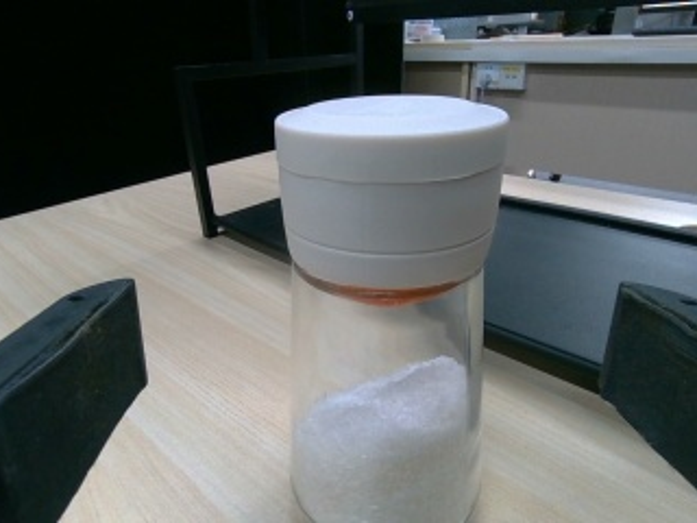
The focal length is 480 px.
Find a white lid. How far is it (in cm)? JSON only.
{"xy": [388, 157], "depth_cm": 9.8}
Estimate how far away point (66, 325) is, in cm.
7.2
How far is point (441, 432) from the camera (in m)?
0.135
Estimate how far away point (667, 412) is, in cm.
8.0
